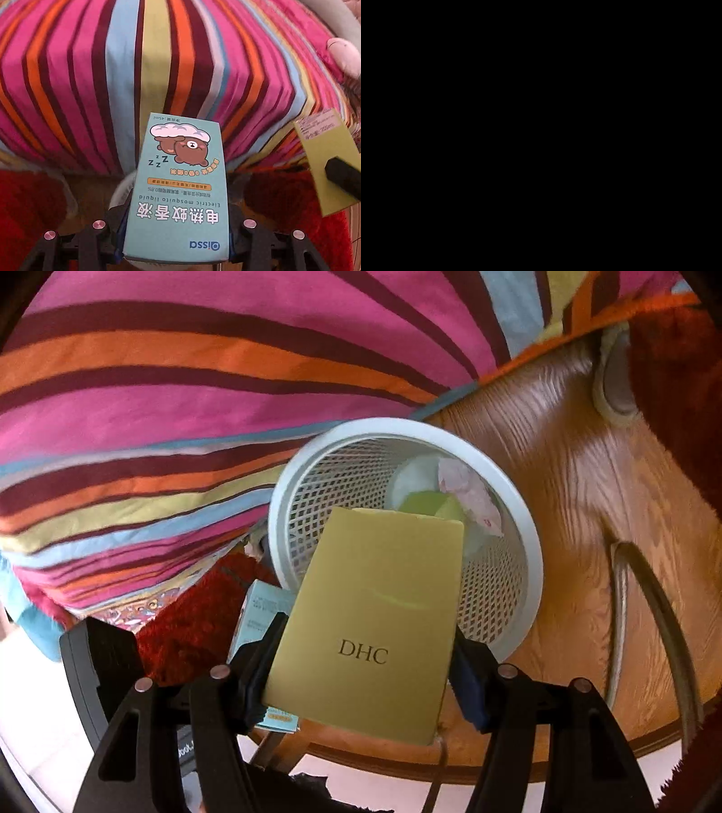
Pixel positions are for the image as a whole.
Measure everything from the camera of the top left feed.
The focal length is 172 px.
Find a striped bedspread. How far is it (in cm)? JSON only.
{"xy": [146, 52], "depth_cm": 14.9}
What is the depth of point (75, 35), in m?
0.129
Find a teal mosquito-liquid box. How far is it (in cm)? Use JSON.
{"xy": [180, 193], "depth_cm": 7.7}
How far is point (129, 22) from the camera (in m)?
0.148
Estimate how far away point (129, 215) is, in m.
0.069
